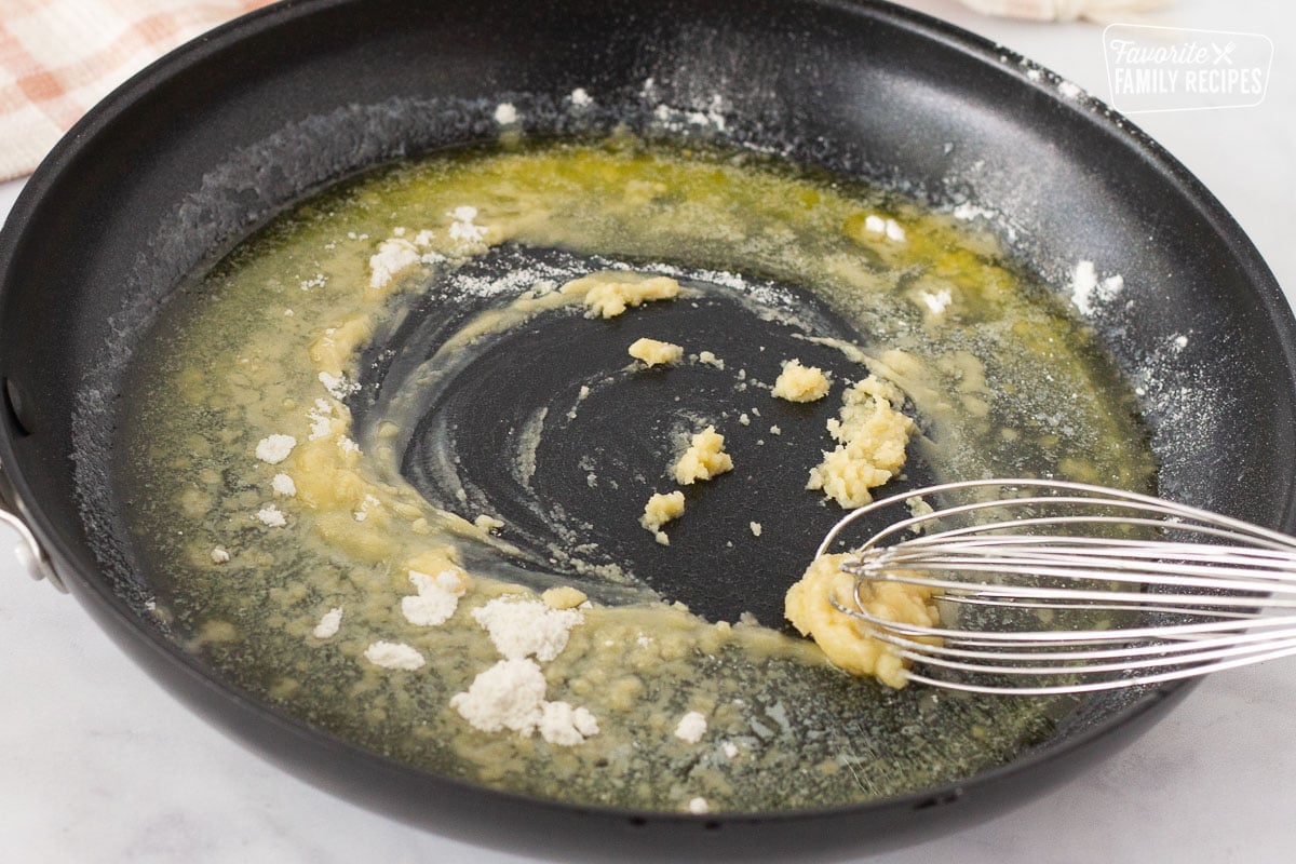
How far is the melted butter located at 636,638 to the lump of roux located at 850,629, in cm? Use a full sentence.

The Euclidean distance from the melted butter located at 636,638 to the lump of roux located at 850,629 measures 4.4 centimetres.

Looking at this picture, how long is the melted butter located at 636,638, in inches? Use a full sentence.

The overall length of the melted butter located at 636,638 works out to 8.9 inches.

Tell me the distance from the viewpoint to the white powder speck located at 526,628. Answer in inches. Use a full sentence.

The estimated depth of the white powder speck located at 526,628 from the camera is 16.6 inches.

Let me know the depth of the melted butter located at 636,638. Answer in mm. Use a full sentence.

Seen from the camera, the melted butter located at 636,638 lies at a depth of 428 millimetres.

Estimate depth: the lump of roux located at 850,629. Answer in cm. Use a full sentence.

From where the picture was taken, the lump of roux located at 850,629 is about 42.1 centimetres away.

